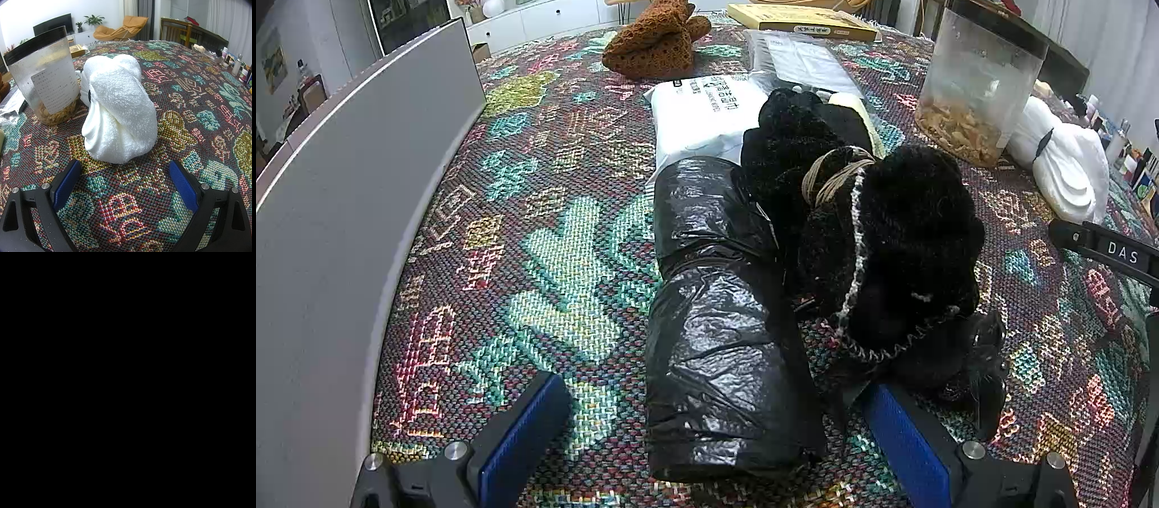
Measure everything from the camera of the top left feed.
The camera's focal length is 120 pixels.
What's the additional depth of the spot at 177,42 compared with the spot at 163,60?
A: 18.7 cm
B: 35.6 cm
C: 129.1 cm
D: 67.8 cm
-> C
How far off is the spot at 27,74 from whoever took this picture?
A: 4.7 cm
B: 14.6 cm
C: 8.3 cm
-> C
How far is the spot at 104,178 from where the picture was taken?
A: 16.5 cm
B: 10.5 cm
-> B
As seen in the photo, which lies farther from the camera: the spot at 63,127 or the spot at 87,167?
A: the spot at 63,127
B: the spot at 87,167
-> A
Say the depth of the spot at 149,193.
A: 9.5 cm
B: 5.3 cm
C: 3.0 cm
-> A
